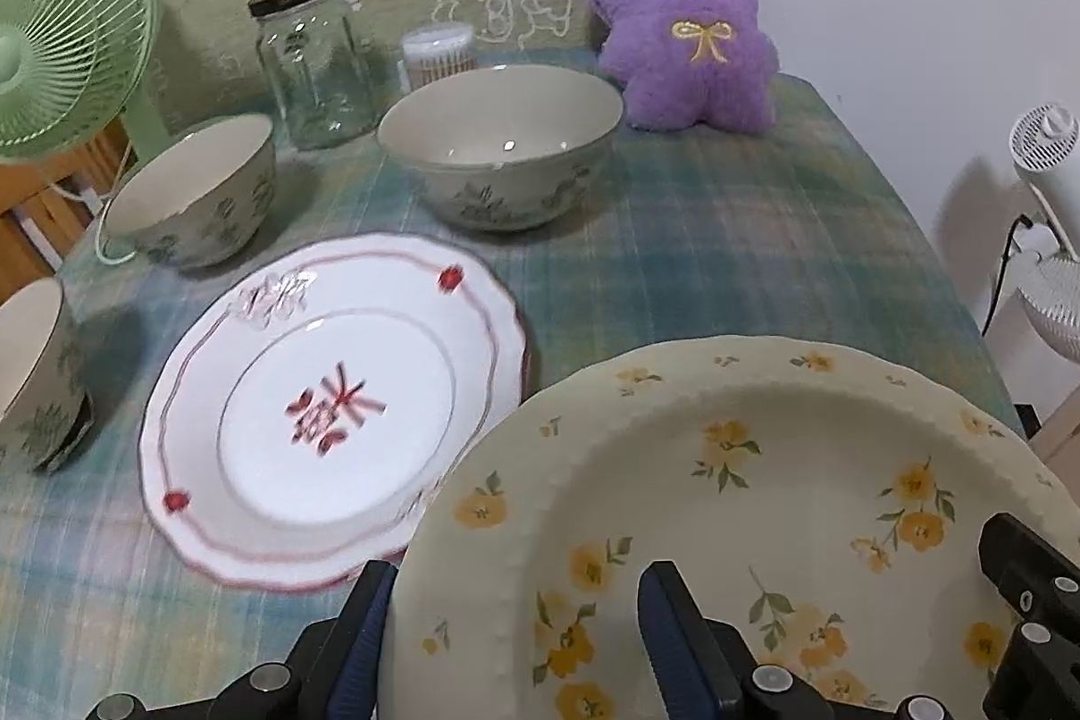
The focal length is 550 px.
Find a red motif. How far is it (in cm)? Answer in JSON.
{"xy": [345, 398], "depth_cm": 24.1}
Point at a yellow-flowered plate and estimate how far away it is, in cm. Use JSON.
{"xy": [822, 491], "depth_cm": 14.8}
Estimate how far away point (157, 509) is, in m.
0.188
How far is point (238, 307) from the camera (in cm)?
25.1
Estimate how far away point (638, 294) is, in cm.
26.5
